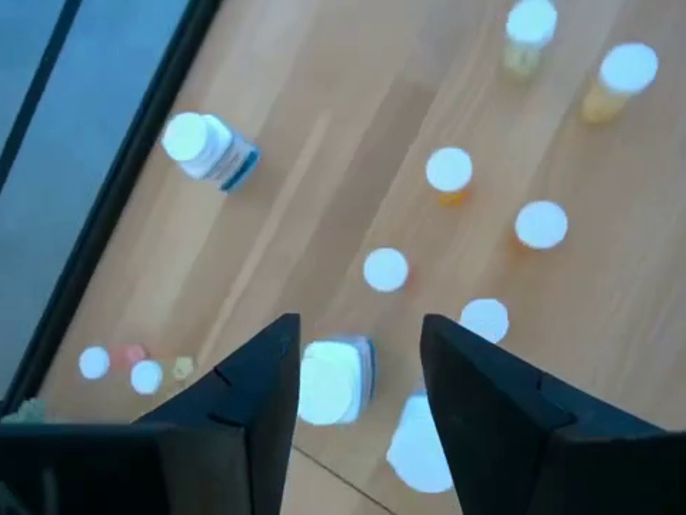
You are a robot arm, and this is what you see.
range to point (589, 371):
0.31 m.
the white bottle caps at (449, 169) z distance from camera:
0.28 m.
